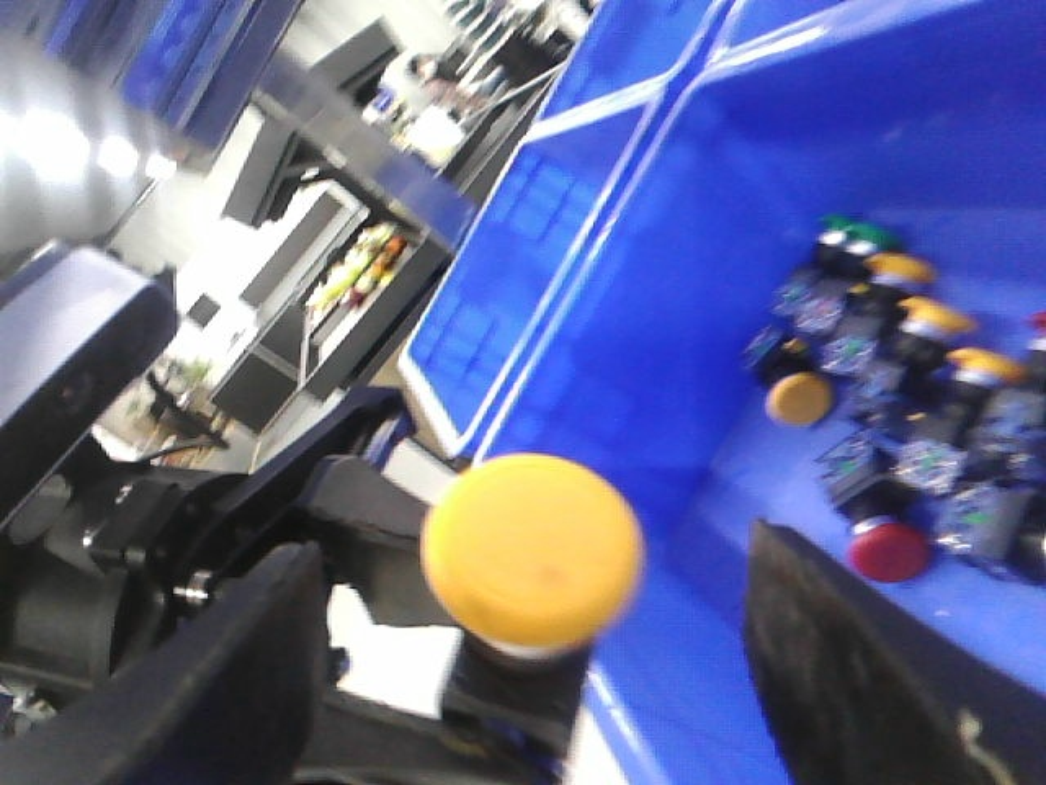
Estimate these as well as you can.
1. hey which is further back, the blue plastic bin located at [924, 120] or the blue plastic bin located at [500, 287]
blue plastic bin located at [500, 287]
